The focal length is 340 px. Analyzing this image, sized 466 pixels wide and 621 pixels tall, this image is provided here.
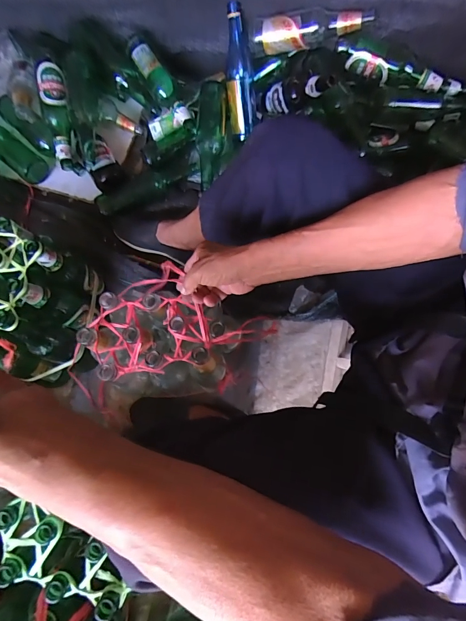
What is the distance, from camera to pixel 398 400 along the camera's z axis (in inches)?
14.51

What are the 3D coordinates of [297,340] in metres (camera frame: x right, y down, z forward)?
(0.145, 0.067, 0.771)

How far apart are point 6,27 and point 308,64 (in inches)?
28.30

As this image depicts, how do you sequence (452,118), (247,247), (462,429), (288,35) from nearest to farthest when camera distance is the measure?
(462,429) → (247,247) → (288,35) → (452,118)

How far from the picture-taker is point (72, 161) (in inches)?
31.28

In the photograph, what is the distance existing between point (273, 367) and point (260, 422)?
1.278ft

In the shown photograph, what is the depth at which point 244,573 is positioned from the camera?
0.198 metres

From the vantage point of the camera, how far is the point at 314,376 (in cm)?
75.7

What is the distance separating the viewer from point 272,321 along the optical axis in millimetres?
781

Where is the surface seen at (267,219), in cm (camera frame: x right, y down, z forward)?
(4.4, -11.8, 44.2)

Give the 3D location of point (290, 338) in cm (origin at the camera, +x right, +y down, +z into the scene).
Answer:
(13.0, 6.3, 76.9)

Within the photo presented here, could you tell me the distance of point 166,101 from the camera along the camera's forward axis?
79.3 cm

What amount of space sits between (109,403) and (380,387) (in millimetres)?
569

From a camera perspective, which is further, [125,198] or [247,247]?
[125,198]

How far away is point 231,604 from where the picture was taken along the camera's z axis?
0.634 ft

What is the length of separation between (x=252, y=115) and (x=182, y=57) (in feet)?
0.707

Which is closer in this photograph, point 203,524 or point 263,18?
point 203,524

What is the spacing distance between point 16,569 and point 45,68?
0.925 metres

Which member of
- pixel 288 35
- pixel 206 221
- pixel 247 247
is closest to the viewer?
pixel 247 247

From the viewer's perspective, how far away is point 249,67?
2.535 ft

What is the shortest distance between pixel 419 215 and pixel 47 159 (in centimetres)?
84.4

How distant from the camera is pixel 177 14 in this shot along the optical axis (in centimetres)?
73.9

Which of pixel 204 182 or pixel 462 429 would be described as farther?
pixel 204 182
